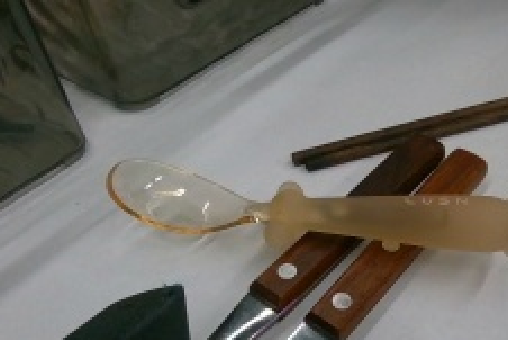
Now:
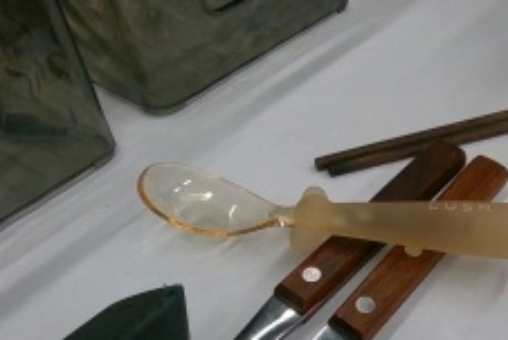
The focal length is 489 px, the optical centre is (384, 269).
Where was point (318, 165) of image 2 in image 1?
[294, 160]
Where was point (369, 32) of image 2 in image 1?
[348, 25]
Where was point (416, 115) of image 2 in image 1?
[396, 109]
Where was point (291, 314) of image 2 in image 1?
[267, 312]
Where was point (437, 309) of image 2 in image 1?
[415, 304]
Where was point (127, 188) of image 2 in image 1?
[97, 185]
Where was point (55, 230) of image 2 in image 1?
[23, 230]
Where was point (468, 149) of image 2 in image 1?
[447, 143]
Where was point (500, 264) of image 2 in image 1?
[478, 258]
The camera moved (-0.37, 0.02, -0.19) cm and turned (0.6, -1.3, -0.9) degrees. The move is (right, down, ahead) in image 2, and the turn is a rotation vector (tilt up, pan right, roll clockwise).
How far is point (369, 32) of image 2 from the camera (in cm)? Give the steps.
Same point in image 1: (348, 25)
Lens distortion: small
Corrected for the turn = (348, 25) rotated by (-0.6, 1.3, 0.9) degrees = (363, 31)
Parallax in x = 363 − 369 = -6 px, too small to triangulate
Depth ≈ 27.6 cm
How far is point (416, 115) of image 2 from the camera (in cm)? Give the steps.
Same point in image 1: (396, 109)
Lens distortion: small
Corrected for the turn = (396, 109) rotated by (-0.6, 1.3, 0.9) degrees = (410, 115)
Parallax in x = 410 − 416 = -6 px, too small to triangulate
Depth ≈ 22.7 cm
